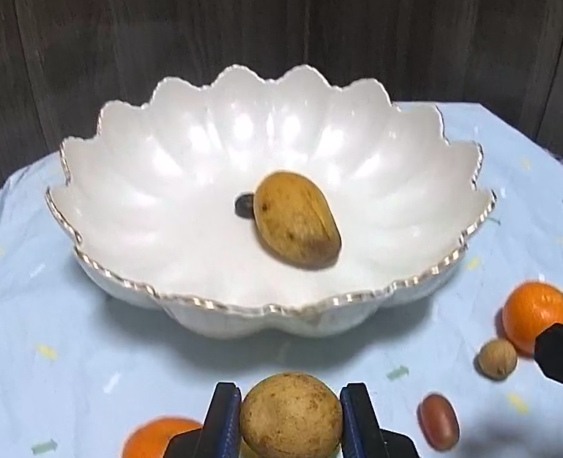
farther from lens, the spot at pixel (462, 75) or the spot at pixel (482, 437): The spot at pixel (462, 75)
the spot at pixel (493, 239) range from camera: 315 mm
the spot at pixel (493, 239)–the spot at pixel (462, 75) distance: 313 mm
the spot at pixel (465, 385) distance from viewpoint: 220 mm
distance from the spot at pixel (140, 236) to the spot at pixel (348, 108): 203 mm
